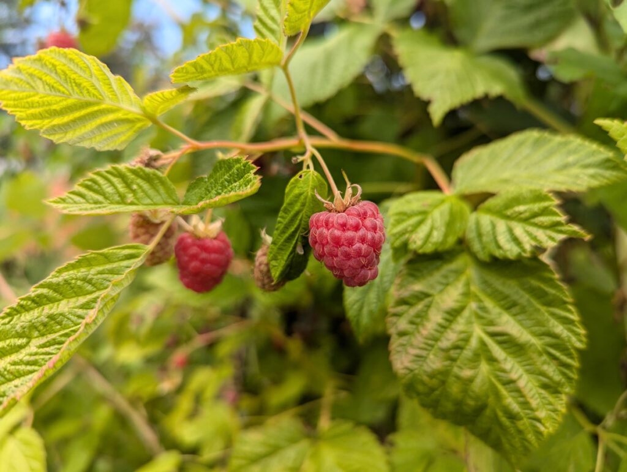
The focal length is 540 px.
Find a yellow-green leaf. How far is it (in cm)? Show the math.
Pixel: (230, 60)
Endpoints: (170, 75), (279, 49)
Apparent size = √((279 − 170)² + (75 − 49)²) = 112 px
Actual size ≈ 2.5 cm
Distance = focal length × actual size ÷ apparent size = 540 × 2.5 ÷ 112 = 12.1 cm
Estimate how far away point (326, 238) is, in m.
0.119
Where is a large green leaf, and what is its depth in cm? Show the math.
Pixel: (487, 344)
Endpoints: (408, 264), (558, 423)
Apparent size = √((558 − 408)² + (423 − 264)²) = 219 px
Actual size ≈ 5.6 cm
Distance = focal length × actual size ÷ apparent size = 540 × 5.6 ÷ 219 = 13.8 cm
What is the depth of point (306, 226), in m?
0.126
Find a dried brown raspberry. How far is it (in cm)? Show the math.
Pixel: (265, 268)
Endpoints: (262, 233), (268, 291)
Apparent size = √((268 − 262)² + (291 − 233)²) = 58 px
Actual size ≈ 1.4 cm
Distance = focal length × actual size ÷ apparent size = 540 × 1.4 ÷ 58 = 13.0 cm
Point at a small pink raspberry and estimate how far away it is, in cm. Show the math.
Pixel: (348, 238)
Endpoints: (346, 182), (357, 286)
Apparent size = √((357 − 346)² + (286 − 182)²) = 105 px
Actual size ≈ 2.4 cm
Distance = focal length × actual size ÷ apparent size = 540 × 2.4 ÷ 105 = 12.3 cm
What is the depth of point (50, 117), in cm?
12.7
